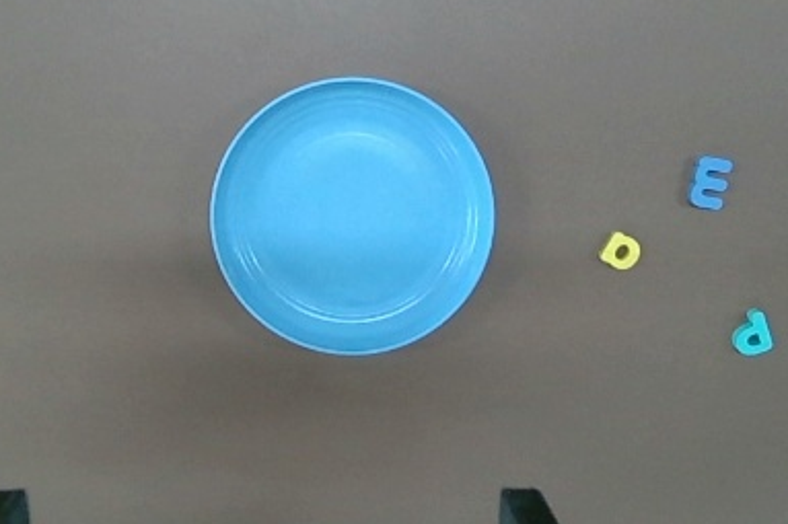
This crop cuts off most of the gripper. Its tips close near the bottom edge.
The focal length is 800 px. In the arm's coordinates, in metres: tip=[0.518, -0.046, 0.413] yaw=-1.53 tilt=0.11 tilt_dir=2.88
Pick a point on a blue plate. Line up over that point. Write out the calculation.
Blue plate: at (350, 216)
Going straight down, the gripper lands at: (321, 179)
Gap right in the image ≈ 0.020 m
Gap up in the image ≈ -0.027 m
Image right, in the arm's axes = (cos(yaw), sin(yaw)) = (cos(-1.53), sin(-1.53)) = (0.041, -0.999)
Image up, in the arm's axes = (-sin(yaw), cos(yaw)) = (0.999, 0.041)
Move = gap right × image right + gap up × image up = 0.020 × (0.041, -0.999) + (-0.027) × (0.999, 0.041) = (-0.026, -0.021) m
Goal = tip + move = (0.518, -0.046) + (-0.026, -0.021) = (0.492, -0.067) m
Distance to move = √((-0.026)² + (-0.021)²) = 0.033 m
Already lined up (within 0.02 m)? 0.033 ≥ 0.02, so no
